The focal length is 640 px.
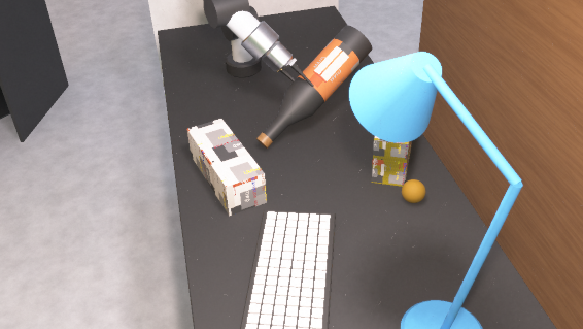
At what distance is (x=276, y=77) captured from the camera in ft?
5.08

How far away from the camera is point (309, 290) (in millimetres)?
996

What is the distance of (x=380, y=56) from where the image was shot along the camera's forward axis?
2.91 metres

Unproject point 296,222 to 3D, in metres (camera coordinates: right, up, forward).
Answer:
(0.008, -0.101, 1.118)

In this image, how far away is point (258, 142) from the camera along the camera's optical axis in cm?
133.8

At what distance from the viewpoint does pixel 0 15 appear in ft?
7.39

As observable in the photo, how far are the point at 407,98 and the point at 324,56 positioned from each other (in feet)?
1.87

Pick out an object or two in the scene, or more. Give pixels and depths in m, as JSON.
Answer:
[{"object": "box", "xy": [227, 166], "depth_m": 1.161}, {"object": "ball", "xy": [413, 191], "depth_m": 1.147}, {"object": "bottle", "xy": [321, 78], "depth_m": 1.288}]

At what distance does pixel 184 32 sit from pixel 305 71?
592 millimetres

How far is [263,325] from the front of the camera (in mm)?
945

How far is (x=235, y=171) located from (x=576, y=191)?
2.334 feet

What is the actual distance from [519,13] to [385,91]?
819 millimetres

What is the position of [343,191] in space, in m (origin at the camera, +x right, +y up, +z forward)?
(0.097, -0.050, 1.206)

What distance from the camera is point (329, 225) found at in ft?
3.64

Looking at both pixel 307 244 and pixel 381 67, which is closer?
pixel 381 67

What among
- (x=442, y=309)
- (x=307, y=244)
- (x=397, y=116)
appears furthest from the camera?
(x=307, y=244)

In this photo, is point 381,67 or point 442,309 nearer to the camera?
point 381,67

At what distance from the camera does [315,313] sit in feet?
3.15
